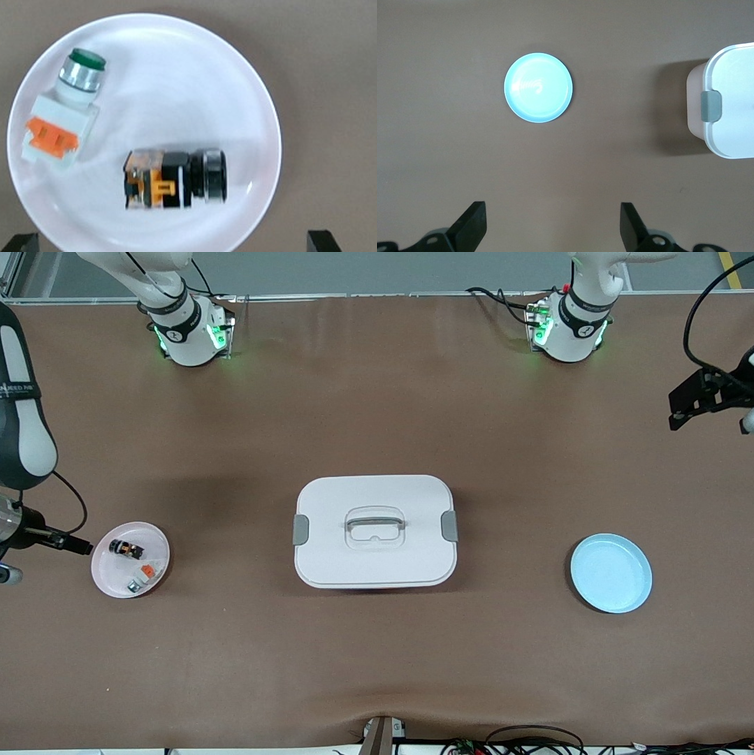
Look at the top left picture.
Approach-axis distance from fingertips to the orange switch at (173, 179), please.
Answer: Around 124 mm.
